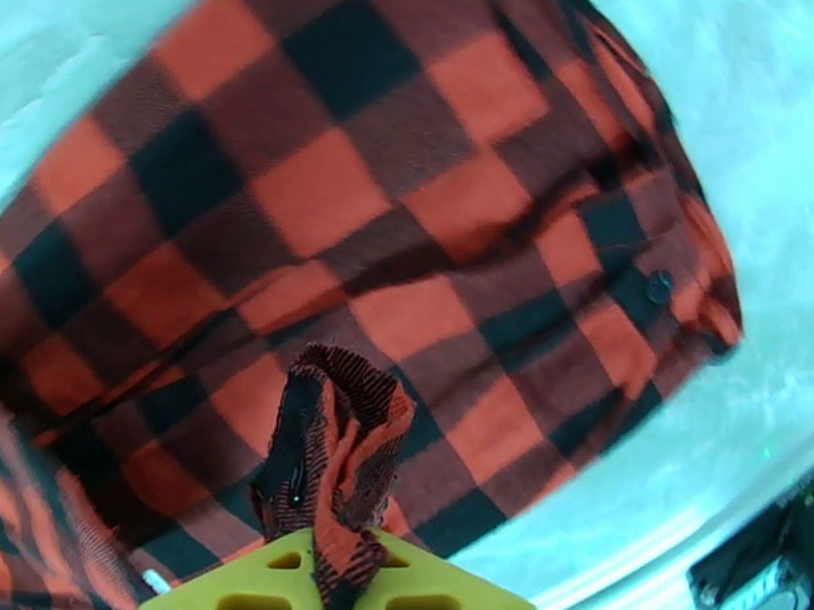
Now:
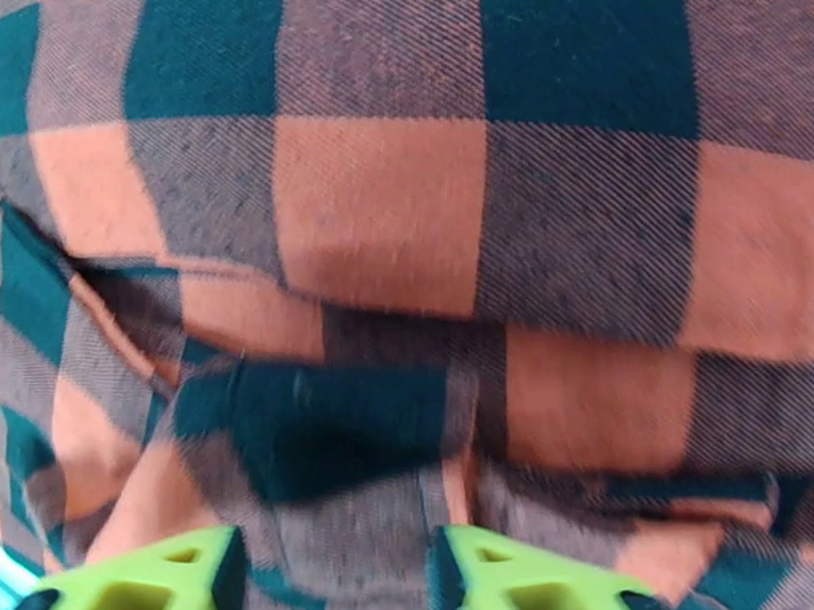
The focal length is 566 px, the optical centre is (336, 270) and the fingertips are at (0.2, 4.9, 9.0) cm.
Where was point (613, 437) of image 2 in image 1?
[491, 215]
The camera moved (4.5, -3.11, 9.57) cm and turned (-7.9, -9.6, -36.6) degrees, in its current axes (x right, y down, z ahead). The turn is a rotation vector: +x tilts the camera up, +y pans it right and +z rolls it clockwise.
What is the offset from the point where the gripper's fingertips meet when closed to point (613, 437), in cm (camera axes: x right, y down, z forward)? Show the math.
Same point in image 1: (491, 215)
Lens distortion: too large to triangulate
Estimated depth ≈ 9.8 cm
Right of the camera ≈ 5.5 cm
Down from the camera ≈ 3.4 cm
From the fingertips = (right, down, depth) - fingertips = (5.5, 3.4, 9.8) - (0.2, 4.9, 9.0) = (5.3, -1.5, 0.8) cm
Between the fingers? no
